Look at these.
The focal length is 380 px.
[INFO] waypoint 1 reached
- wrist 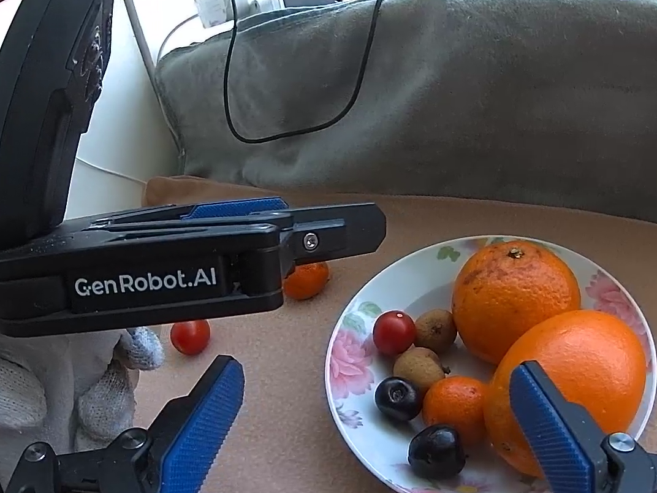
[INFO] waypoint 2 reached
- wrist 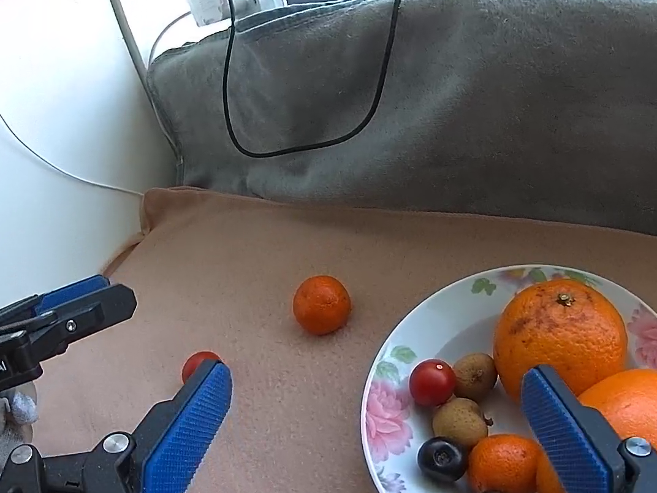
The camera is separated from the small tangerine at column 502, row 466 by 137 millimetres.
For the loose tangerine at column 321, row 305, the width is 41 millimetres.
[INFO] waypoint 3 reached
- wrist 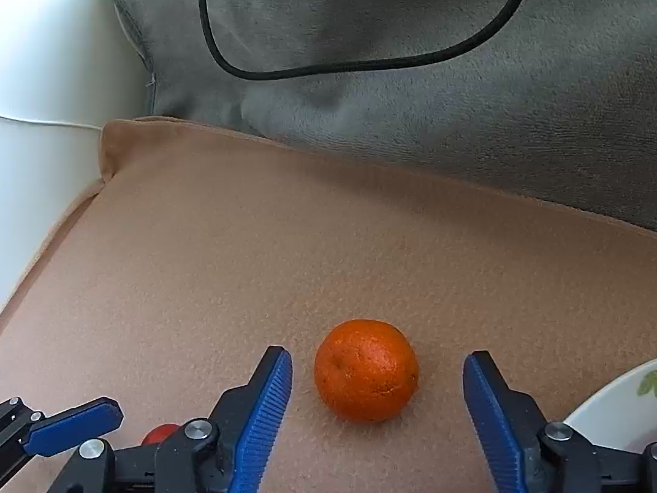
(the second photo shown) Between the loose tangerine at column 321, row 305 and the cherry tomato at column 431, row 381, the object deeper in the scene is the loose tangerine.
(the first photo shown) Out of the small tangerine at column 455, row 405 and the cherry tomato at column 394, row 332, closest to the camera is the small tangerine.
